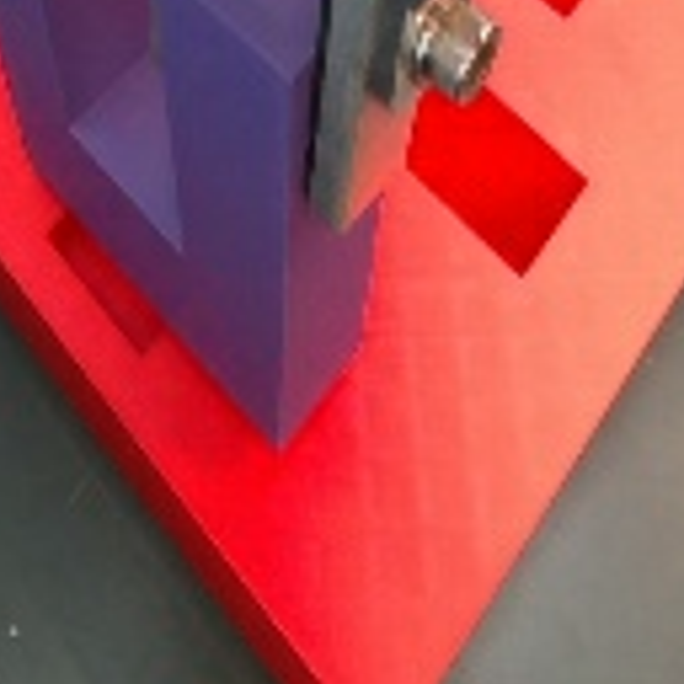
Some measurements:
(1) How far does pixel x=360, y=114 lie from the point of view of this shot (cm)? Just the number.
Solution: 12.2
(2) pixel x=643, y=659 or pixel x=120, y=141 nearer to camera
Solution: pixel x=120, y=141
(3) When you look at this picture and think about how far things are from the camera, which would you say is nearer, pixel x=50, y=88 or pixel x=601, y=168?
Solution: pixel x=50, y=88
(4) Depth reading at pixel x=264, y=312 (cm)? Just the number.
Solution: 16.5
